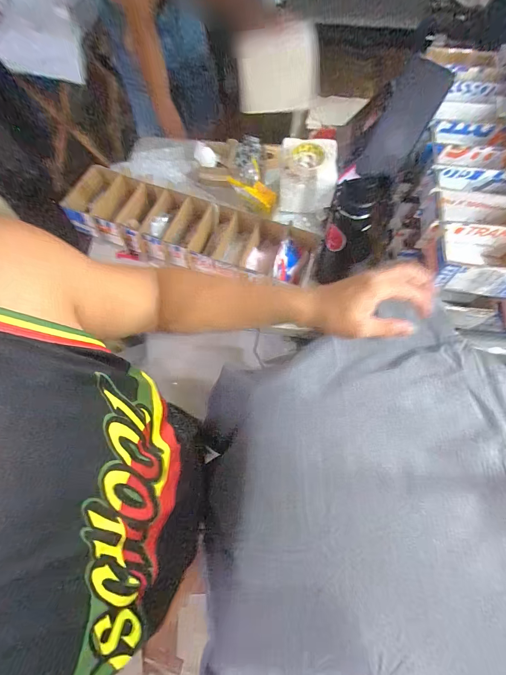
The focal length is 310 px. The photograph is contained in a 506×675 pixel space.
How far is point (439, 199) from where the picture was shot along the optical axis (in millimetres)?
603

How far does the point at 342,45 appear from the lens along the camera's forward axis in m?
1.390

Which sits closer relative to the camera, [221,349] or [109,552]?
[109,552]

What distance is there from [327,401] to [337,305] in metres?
0.210

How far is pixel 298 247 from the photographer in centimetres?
79.6

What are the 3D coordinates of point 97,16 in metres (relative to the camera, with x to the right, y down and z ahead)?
(-0.607, -1.256, 1.294)

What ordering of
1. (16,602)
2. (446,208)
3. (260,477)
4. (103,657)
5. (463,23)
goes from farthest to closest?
1. (463,23)
2. (446,208)
3. (260,477)
4. (103,657)
5. (16,602)

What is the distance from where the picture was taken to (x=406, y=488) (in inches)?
16.50

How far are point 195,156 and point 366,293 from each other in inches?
32.37

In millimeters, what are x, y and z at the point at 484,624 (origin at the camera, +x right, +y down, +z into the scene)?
(269, 335, 345)

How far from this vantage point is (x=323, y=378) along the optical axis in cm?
53.9

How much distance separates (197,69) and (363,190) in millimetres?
1042

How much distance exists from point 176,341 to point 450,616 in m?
1.000

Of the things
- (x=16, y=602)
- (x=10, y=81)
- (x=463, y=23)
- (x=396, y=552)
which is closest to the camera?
(x=16, y=602)

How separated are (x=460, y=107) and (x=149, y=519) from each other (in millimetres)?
976

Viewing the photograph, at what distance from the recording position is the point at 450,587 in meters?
0.361

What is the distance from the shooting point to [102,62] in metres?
1.629

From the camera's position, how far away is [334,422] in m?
0.489

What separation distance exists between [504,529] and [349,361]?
30.4 centimetres

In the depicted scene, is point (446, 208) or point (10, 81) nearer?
point (446, 208)

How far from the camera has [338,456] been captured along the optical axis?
466mm

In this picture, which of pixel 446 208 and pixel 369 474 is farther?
pixel 446 208

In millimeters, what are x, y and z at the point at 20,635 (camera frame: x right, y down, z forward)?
(-128, 164, 166)
